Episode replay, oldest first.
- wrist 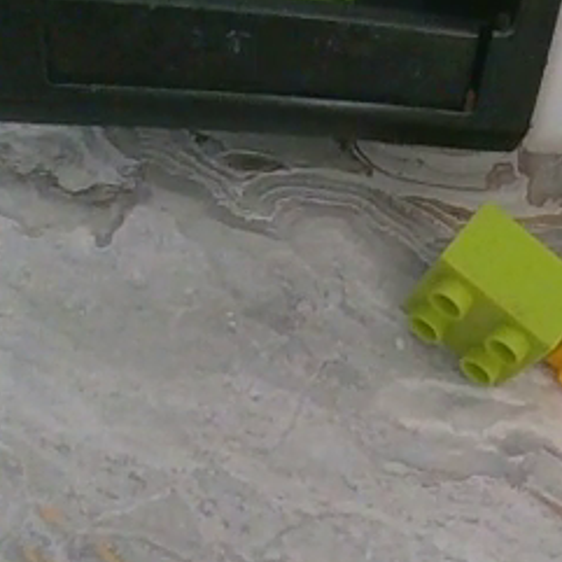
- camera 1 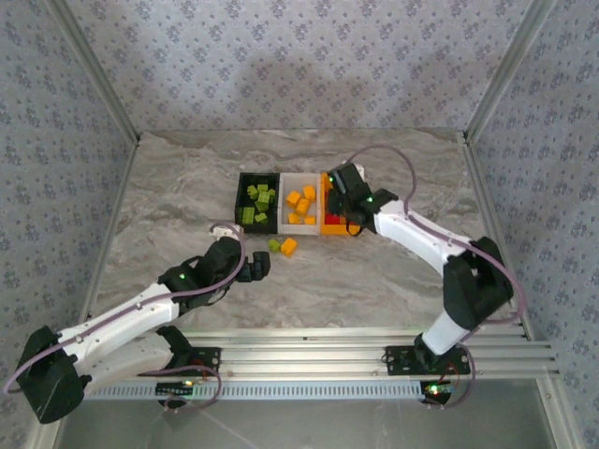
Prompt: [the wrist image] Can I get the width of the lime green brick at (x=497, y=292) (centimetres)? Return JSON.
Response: {"value_cm": 3.1}

